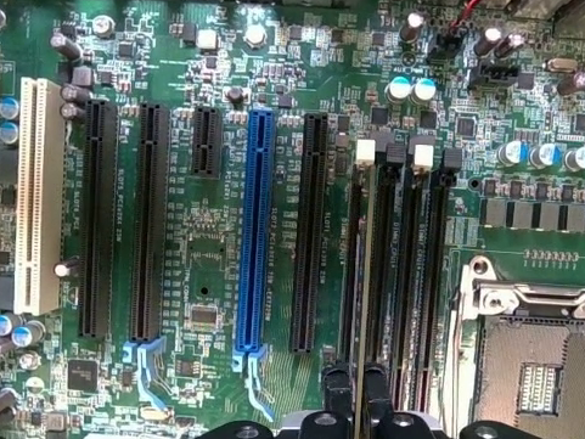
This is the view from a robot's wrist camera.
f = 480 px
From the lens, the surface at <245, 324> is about 7.0 inches away.
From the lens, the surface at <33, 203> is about 7.0 inches away.
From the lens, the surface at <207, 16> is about 7.4 inches away.
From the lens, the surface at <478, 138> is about 7.2 inches away.
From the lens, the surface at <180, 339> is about 7.4 inches away.
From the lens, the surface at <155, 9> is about 7.4 inches away.
